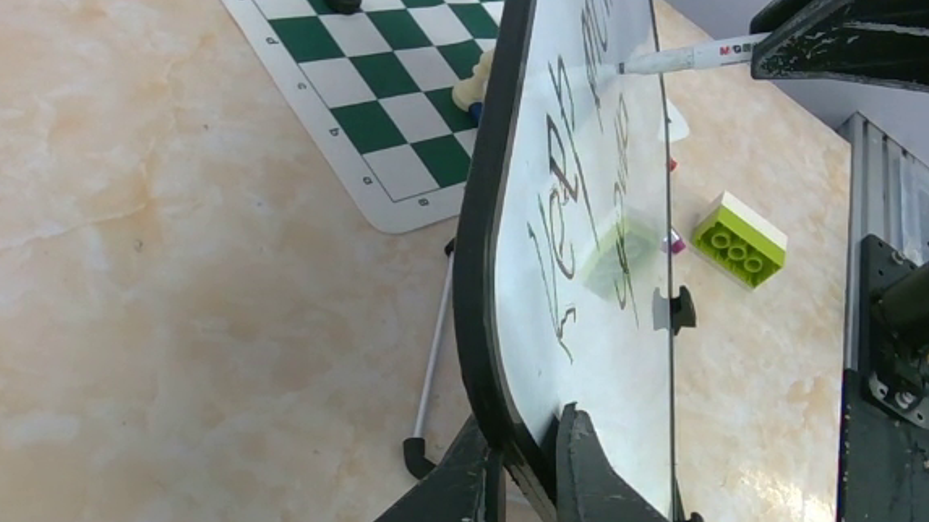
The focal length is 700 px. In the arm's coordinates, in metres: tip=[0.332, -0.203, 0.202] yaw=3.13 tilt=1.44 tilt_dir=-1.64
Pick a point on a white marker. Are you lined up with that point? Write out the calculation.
White marker: at (715, 54)
Spot straight below the gripper: (528, 430)
Error right in the image: about 0.083 m
Error up in the image: about 0.181 m
Image right, in the arm's axes = (cos(yaw), sin(yaw)) = (cos(3.13), sin(3.13)) = (-1.000, 0.012)
Image up, in the arm's axes = (-sin(yaw), cos(yaw)) = (-0.012, -1.000)
Move = error right * image right + error up * image up = 0.083 * (-1.000, 0.012) + 0.181 * (-0.012, -1.000) = (-0.085, -0.180) m
New position = tip + move = (0.332, -0.203) + (-0.085, -0.180) = (0.247, -0.383) m
Length of the move = sqrt((-0.085)^2 + (-0.180)^2) = 0.199 m
Lined up (within 0.02 m)? 0.199 >= 0.02, so no
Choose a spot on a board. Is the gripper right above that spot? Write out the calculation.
Board: at (367, 70)
Spot straight below the gripper: (528, 430)
Error right in the image: about -0.032 m
Error up in the image: about 0.328 m
Image right, in the arm's axes = (cos(yaw), sin(yaw)) = (cos(3.13), sin(3.13)) = (-1.000, 0.012)
Image up, in the arm's axes = (-sin(yaw), cos(yaw)) = (-0.012, -1.000)
Move = error right * image right + error up * image up = -0.032 * (-1.000, 0.012) + 0.328 * (-0.012, -1.000) = (0.028, -0.328) m
New position = tip + move = (0.332, -0.203) + (0.028, -0.328) = (0.360, -0.531) m
Length of the move = sqrt(0.028^2 + (-0.328)^2) = 0.329 m
Lined up (within 0.02 m)? 0.329 >= 0.02, so no
